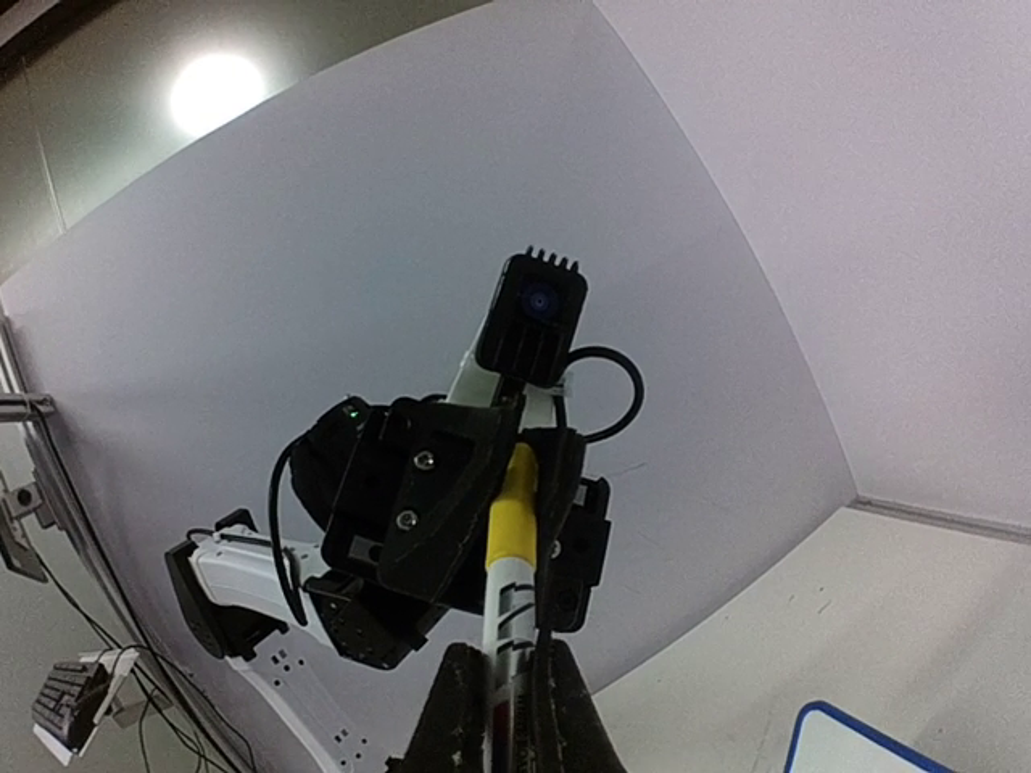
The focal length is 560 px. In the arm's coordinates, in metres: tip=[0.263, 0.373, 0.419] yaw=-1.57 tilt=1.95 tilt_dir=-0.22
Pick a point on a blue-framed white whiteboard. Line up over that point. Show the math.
Blue-framed white whiteboard: pixel (832, 741)
Where the gripper would land: (517, 663)
Error right in the image ≈ 0.090 m
Error up in the image ≈ 0.139 m, ignoring height (the point only appears below the landing spot because of the viewpoint)
Image right, in the arm's axes = (cos(yaw), sin(yaw)) = (cos(-1.57), sin(-1.57)) = (0.001, -1.000)
Image up, in the arm's axes = (-sin(yaw), cos(yaw)) = (1.000, 0.001)
Move = error right × image right + error up × image up = 0.090 × (0.001, -1.000) + 0.139 × (1.000, 0.001) = (0.139, -0.090) m
Goal = tip + move = (0.263, 0.373) + (0.139, -0.090) = (0.402, 0.283) m
Length of the move = √(0.139² + (-0.090)²) = 0.166 m
Lined up before moving (within 0.02 m)? 0.166 ≥ 0.02, so no
